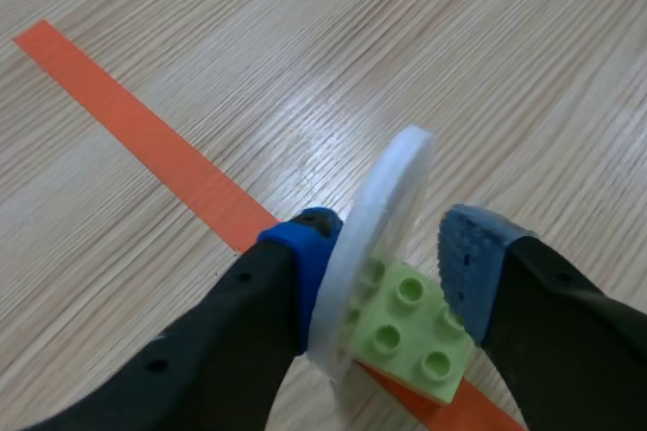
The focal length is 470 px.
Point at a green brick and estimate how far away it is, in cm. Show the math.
Pixel: (413, 331)
Endpoints: (389, 375), (439, 284)
Span in pixels = sqrt((439 - 389)**2 + (375 - 284)**2) = 104 px
Physical span ~ 3.0 cm
Distance = focal length * physical span / span in pixels = 470 * 3.0 / 104 = 13.6 cm
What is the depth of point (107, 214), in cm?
19.2
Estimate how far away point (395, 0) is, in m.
0.231
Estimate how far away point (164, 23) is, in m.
0.241
